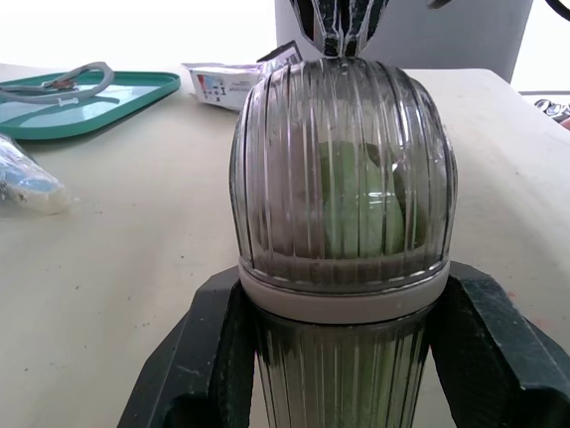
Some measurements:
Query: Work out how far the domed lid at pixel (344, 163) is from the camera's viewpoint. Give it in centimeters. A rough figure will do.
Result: 6 cm
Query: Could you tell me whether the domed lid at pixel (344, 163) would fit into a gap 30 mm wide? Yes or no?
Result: no
